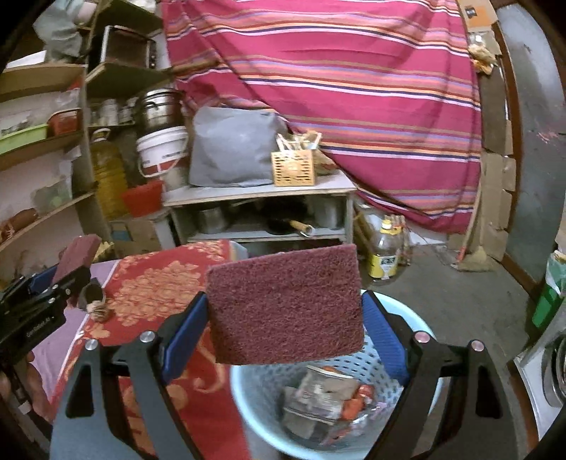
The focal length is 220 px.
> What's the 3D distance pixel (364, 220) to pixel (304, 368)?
Straight line: 0.882 m.
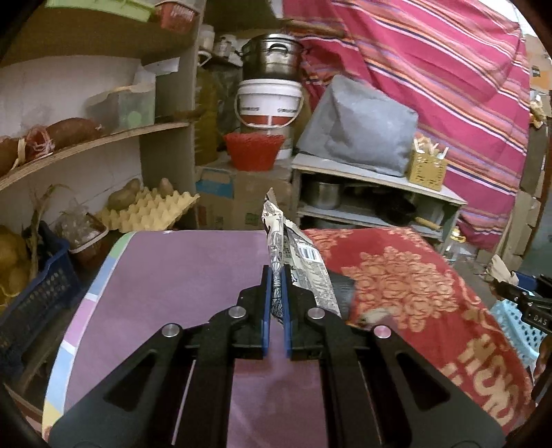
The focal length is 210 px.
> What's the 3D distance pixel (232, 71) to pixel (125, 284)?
Straight line: 1.049 m.
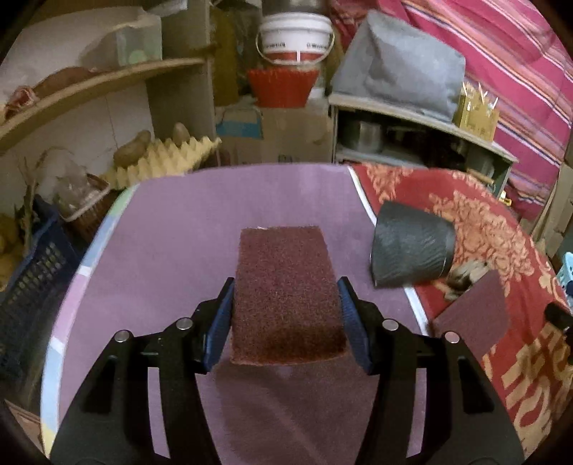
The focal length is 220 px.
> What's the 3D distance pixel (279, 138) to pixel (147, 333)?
Straight line: 0.580 m.
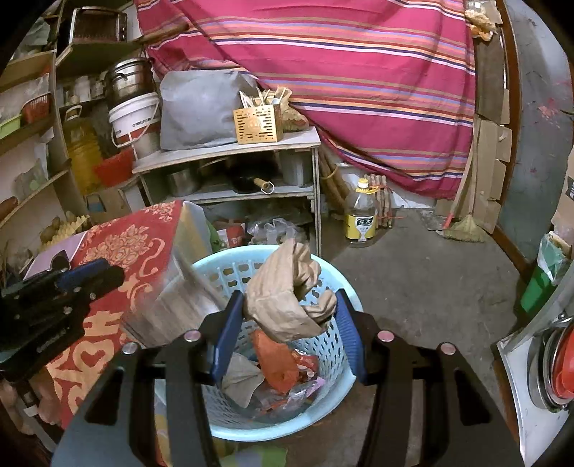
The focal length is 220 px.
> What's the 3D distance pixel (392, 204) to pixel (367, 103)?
Straight line: 0.644 m.
